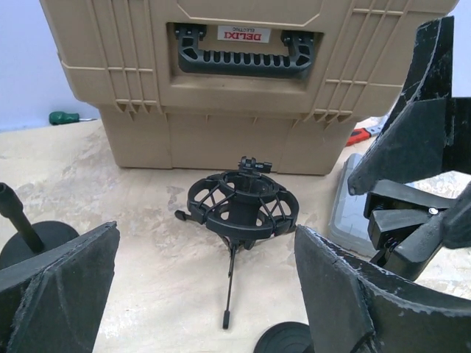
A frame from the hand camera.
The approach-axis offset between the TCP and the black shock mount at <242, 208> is 6.8 centimeters.
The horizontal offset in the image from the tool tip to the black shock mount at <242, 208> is 2.3 centimeters to the right.
